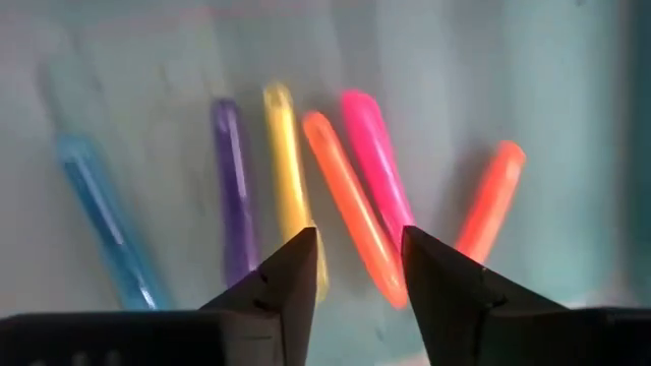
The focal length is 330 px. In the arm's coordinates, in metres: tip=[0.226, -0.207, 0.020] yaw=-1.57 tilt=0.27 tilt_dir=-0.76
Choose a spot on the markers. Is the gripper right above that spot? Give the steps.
Markers: pixel (351, 207)
Where the gripper would land: (349, 220)
Gap right in the picture ≈ 0.001 m
Gap up in the picture ≈ 0.005 m
Picture right, in the arm's axes = (cos(yaw), sin(yaw)) = (cos(-1.57), sin(-1.57)) = (0.001, -1.000)
Picture up, in the arm's axes = (-sin(yaw), cos(yaw)) = (1.000, 0.001)
Move = gap right × picture right + gap up × picture up = 0.001 × (0.001, -1.000) + 0.005 × (1.000, 0.001) = (0.005, -0.001) m
Goal = tip + move = (0.226, -0.207) + (0.005, -0.001) = (0.231, -0.208) m
Distance to move = √(0.005² + (-0.001)²) = 0.005 m
Lined up (within 0.02 m)? 0.005 < 0.02, so yes
